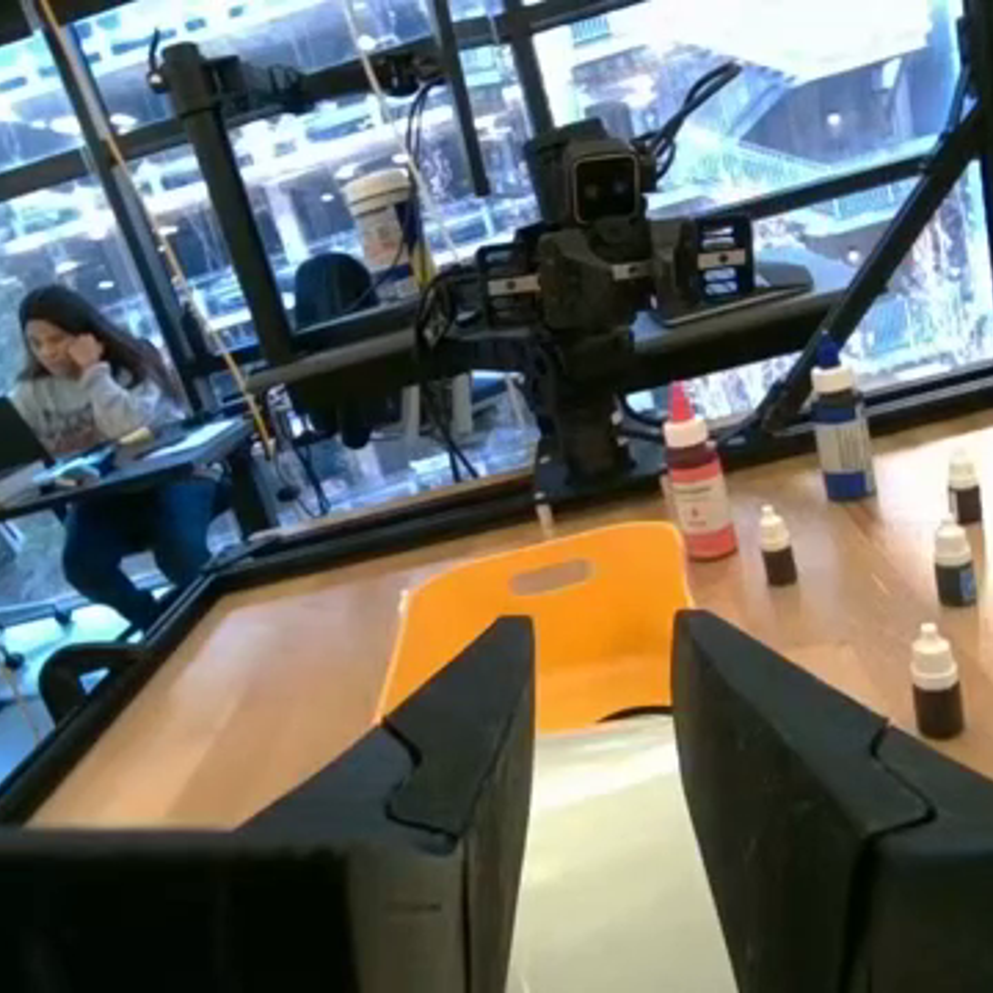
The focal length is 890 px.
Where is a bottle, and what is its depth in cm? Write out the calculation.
Location: (693, 464)
Endpoints: (676, 384), (711, 557)
Size in the image = √((711 − 676)² + (557 − 384)²) = 177 px
True size ≈ 13.0 cm
Distance = focal length × true size / size in the image = 890 × 13.0 / 177 = 65.4 cm
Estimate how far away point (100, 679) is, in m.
0.69
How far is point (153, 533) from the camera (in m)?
2.93
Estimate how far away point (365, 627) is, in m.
0.70
